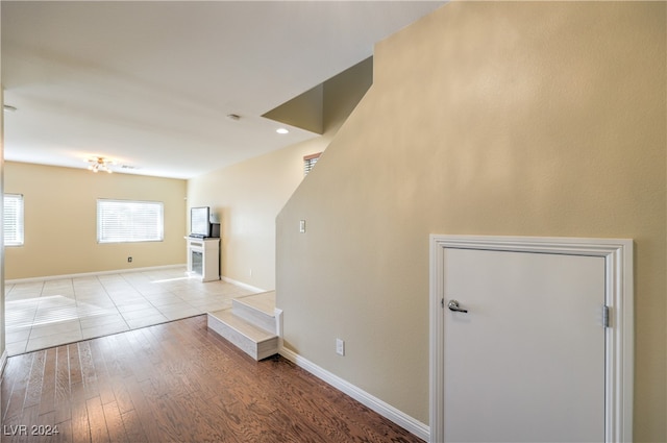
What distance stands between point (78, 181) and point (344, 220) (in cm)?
741

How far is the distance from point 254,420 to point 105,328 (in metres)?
2.83

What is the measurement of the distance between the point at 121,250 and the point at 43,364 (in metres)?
5.15

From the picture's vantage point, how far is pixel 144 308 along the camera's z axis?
4.27 meters

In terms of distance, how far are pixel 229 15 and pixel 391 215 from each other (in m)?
1.62

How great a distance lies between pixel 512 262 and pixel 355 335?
1.23 metres

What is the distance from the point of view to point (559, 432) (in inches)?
50.2

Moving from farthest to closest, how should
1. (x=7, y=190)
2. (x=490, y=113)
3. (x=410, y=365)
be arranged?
(x=7, y=190) > (x=410, y=365) > (x=490, y=113)

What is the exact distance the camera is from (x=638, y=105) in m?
1.10

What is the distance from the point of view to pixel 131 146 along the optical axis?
443cm

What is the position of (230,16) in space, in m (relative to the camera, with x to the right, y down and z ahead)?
(-0.64, -1.28, 1.67)

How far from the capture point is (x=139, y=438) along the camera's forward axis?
1722 millimetres

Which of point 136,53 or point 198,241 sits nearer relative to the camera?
point 136,53

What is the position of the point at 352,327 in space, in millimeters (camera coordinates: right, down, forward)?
(151, 835, 2109)

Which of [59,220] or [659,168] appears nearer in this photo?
[659,168]

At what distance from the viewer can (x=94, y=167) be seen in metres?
5.11

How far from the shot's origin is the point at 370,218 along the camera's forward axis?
6.47ft

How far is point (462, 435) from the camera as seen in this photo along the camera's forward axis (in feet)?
5.07

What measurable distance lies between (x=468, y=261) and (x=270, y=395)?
6.02 feet

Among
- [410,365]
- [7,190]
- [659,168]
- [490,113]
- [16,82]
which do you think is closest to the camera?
[659,168]

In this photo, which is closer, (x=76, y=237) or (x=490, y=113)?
(x=490, y=113)

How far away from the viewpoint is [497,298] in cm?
143

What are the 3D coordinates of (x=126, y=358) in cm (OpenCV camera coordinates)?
(-209, 138, 272)
